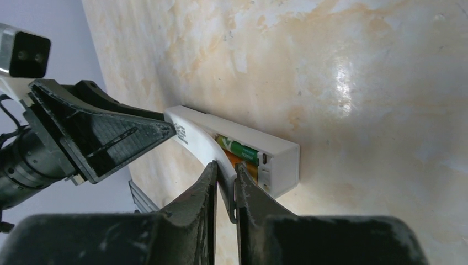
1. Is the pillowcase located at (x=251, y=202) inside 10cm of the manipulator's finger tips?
No pillowcase in this image
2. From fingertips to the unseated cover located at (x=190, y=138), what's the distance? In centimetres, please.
Around 5.3cm
